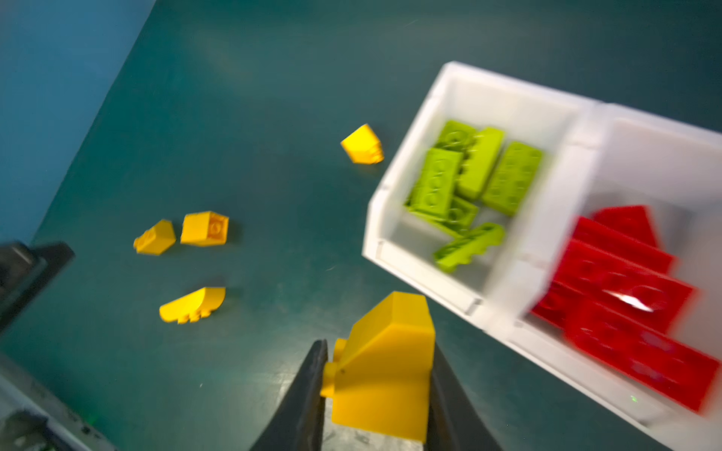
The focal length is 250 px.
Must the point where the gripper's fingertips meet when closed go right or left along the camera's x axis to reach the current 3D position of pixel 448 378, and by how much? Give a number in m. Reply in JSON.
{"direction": "right", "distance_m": 0.025}

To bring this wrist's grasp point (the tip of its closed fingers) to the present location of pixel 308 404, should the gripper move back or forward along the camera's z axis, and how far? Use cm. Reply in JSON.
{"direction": "back", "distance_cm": 3.0}

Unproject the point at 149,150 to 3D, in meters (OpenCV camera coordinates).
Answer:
(-0.358, -0.089, 0.424)

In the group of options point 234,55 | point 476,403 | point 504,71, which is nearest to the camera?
point 476,403

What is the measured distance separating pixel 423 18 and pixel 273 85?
23.5 centimetres

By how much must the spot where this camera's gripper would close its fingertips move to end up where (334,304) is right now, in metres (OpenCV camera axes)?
(-0.029, 0.048, 0.183)

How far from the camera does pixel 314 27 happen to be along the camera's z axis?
0.401 m

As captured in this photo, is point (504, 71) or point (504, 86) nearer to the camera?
point (504, 86)

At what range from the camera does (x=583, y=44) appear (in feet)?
0.931

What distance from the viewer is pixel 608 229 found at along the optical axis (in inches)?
7.39

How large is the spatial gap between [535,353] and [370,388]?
180 millimetres

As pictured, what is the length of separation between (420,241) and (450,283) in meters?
0.063

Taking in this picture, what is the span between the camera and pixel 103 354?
13.27 inches

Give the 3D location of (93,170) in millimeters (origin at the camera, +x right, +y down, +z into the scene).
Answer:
(-479, -62, 449)

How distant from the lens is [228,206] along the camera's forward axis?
13.75 inches

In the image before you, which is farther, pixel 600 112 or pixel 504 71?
pixel 504 71

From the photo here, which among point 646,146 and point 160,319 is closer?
point 646,146

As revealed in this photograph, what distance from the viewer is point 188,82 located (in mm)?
447

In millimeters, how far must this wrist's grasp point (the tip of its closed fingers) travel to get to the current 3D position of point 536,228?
153

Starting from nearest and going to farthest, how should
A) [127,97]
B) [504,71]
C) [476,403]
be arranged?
1. [476,403]
2. [504,71]
3. [127,97]

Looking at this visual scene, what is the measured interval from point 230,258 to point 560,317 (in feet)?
1.143

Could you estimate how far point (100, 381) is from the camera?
327mm

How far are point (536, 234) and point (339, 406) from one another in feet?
0.545

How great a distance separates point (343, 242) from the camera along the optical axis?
29.3 centimetres

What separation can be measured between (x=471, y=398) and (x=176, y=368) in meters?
0.331

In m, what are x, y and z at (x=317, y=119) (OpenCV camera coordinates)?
(-0.061, -0.114, 0.350)

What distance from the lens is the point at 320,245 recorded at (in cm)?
29.9
